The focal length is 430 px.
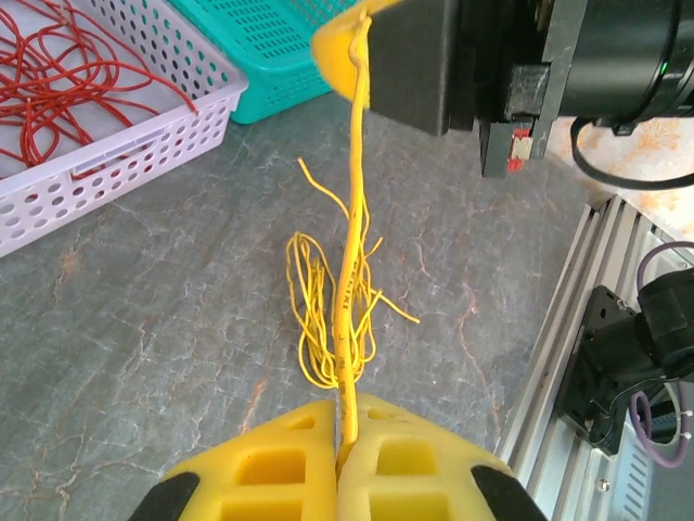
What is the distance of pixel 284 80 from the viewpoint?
1.284 feet

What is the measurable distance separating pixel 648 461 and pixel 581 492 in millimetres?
103

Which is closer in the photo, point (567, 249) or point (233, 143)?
point (233, 143)

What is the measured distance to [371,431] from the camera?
74 mm

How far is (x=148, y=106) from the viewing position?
0.396 meters

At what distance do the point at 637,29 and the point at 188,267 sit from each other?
0.312 m

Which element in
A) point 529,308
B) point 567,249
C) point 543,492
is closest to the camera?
point 543,492

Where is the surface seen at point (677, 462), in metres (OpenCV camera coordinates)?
(0.334, 0.200, 0.422)

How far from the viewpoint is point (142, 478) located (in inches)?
10.40

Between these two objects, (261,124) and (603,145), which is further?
(603,145)

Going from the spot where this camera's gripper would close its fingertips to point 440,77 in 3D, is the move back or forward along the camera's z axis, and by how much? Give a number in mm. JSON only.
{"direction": "forward", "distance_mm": 71}

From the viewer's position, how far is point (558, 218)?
0.566 meters

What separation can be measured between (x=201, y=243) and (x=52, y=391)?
0.148m

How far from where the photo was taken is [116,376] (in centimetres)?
28.7

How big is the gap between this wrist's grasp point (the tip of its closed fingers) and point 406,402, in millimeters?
279

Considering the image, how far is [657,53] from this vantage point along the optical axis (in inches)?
5.74

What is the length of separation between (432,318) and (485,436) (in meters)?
0.112

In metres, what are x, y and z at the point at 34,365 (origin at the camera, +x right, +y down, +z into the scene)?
(-0.198, 0.067, 0.272)

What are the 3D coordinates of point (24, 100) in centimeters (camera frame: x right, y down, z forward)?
(-25.8, -13.1, 34.3)

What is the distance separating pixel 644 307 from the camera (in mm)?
381

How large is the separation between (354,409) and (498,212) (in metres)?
0.496

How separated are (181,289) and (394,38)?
24.9 cm

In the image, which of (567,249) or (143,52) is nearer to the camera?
(143,52)

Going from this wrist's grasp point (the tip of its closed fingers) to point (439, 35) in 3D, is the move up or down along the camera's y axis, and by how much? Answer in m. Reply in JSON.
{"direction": "up", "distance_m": 0.117}

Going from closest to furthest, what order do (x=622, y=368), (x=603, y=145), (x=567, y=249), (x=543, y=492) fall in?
(x=543, y=492), (x=622, y=368), (x=567, y=249), (x=603, y=145)

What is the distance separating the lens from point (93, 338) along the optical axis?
0.293m

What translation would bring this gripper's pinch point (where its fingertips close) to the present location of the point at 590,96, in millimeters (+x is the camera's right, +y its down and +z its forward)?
(92, -97, 65)
